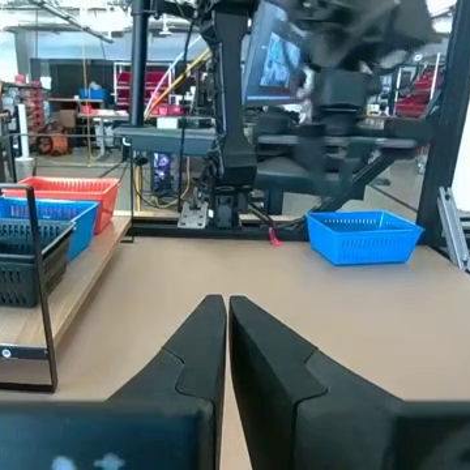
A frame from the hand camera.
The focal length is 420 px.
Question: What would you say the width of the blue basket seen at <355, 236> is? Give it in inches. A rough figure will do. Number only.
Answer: 7

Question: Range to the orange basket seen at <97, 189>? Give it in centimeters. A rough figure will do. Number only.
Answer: 71

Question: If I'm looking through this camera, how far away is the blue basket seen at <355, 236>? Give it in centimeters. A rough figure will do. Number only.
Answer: 65

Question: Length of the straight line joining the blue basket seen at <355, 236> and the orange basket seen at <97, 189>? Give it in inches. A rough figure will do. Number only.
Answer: 17

